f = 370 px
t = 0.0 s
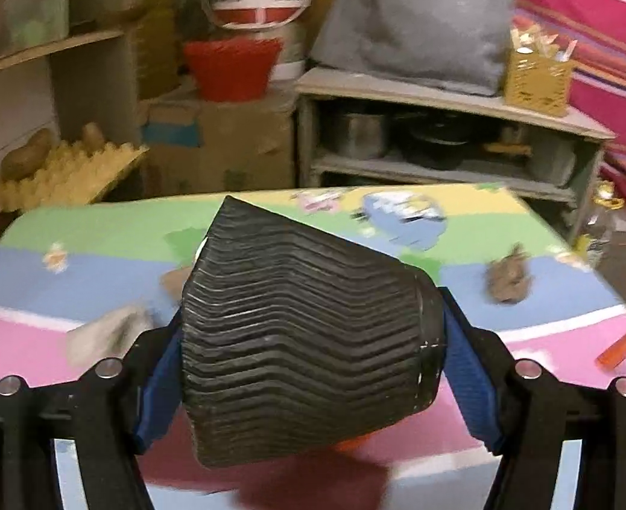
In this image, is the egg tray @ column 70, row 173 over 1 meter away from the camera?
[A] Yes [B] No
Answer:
[B]
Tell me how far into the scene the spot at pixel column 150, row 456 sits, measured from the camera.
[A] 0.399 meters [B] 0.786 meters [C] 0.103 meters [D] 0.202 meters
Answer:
[D]
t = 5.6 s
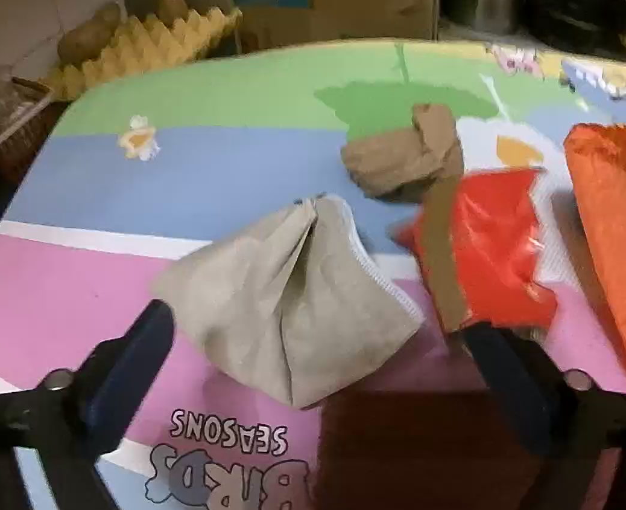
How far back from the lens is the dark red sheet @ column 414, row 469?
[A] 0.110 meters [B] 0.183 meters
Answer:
[A]
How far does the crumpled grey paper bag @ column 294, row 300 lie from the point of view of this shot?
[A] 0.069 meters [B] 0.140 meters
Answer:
[B]
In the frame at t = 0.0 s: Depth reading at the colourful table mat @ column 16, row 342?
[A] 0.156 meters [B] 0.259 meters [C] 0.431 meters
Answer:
[B]
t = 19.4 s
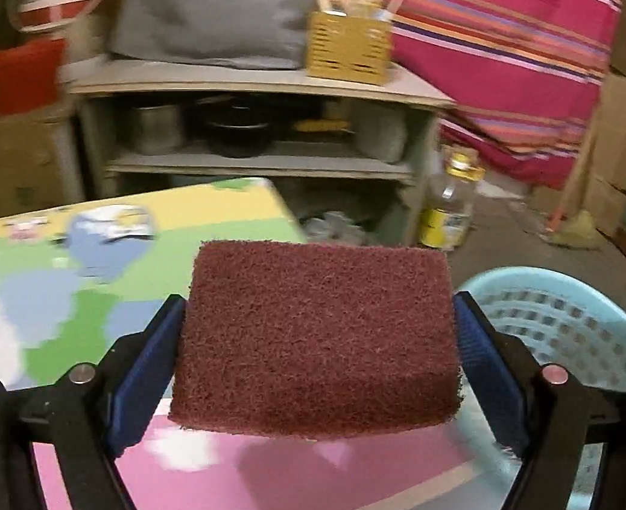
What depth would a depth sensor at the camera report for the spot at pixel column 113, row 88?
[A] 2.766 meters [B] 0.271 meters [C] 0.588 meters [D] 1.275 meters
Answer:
[C]
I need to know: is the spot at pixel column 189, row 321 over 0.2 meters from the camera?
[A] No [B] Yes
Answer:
[A]
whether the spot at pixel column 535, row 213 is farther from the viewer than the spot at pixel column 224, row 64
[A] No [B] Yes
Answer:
[B]
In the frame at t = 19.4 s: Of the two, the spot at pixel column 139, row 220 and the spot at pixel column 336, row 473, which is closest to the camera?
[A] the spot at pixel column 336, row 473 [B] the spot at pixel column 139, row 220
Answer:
[A]
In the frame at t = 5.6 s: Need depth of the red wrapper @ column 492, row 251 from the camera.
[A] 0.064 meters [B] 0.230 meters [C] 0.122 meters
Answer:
[C]
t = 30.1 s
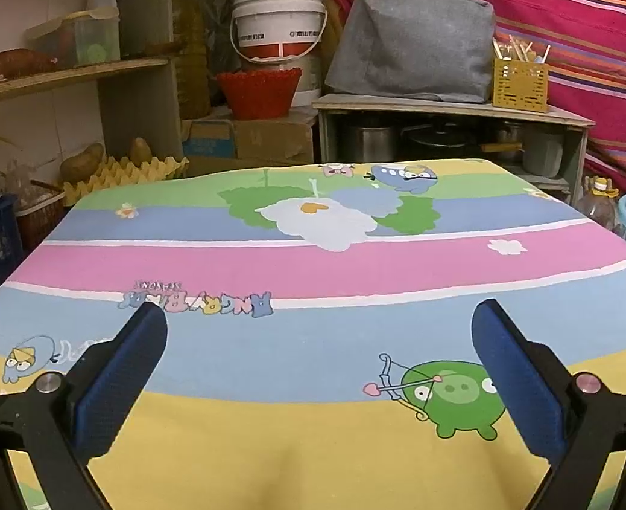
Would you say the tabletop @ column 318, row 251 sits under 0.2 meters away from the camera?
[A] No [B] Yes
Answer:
[A]
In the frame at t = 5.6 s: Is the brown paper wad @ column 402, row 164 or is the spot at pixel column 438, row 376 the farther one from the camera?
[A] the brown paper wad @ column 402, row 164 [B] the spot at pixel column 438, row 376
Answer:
[A]
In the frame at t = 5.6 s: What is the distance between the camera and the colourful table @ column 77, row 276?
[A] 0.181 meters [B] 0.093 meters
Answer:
[A]
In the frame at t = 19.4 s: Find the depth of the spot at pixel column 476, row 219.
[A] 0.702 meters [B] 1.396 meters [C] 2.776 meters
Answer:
[B]
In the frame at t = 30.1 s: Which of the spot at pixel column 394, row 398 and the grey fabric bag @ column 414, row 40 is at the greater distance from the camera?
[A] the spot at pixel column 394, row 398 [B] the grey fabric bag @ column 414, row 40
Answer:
[B]
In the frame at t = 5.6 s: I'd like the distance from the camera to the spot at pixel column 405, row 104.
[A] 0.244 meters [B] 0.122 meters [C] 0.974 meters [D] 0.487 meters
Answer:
[A]
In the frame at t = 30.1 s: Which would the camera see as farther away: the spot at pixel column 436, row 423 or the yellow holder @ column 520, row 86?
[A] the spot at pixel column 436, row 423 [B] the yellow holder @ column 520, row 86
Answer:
[B]
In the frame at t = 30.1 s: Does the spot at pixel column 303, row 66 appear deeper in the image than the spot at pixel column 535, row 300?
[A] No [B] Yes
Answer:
[B]
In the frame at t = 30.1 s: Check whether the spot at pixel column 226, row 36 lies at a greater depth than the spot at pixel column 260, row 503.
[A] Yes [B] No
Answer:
[A]
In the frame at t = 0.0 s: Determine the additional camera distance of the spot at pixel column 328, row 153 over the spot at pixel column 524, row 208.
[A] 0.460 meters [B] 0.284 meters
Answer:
[A]
